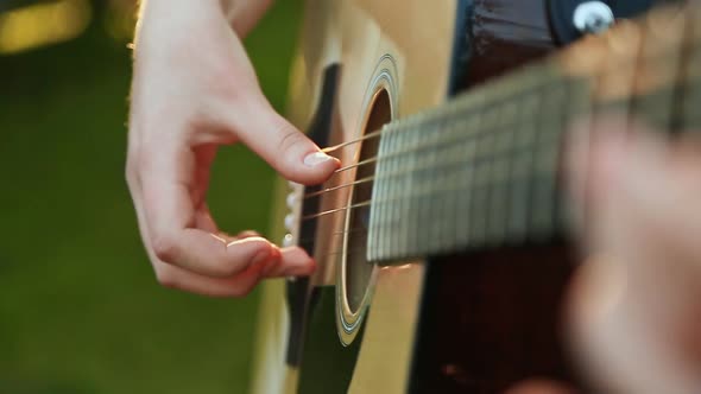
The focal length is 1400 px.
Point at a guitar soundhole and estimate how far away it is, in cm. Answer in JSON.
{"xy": [360, 208], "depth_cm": 60.3}
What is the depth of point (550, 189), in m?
0.431
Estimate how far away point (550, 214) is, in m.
0.432
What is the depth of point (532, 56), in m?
0.555
